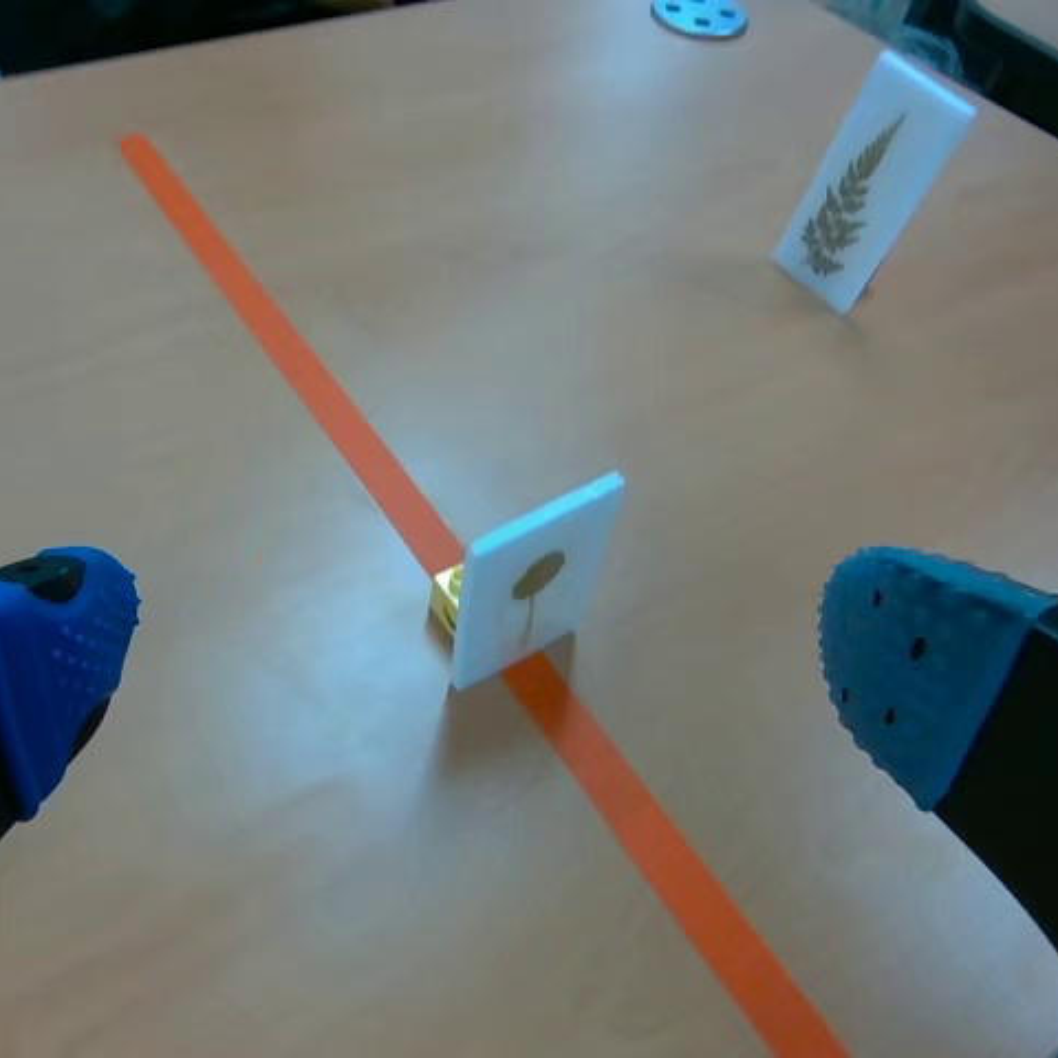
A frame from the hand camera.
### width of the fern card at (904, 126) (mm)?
Approximately 52 millimetres.

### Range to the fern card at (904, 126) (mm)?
Approximately 408 millimetres.

